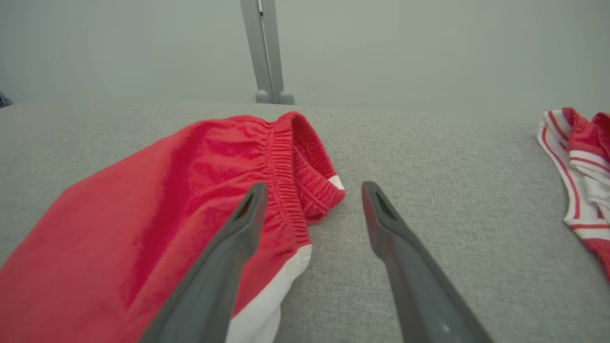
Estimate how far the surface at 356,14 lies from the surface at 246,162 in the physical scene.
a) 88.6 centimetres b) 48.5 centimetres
b
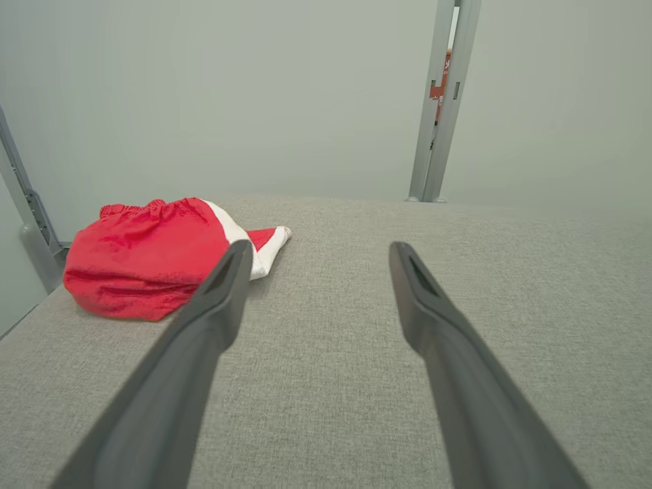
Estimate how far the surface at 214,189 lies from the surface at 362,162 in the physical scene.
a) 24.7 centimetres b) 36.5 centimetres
b
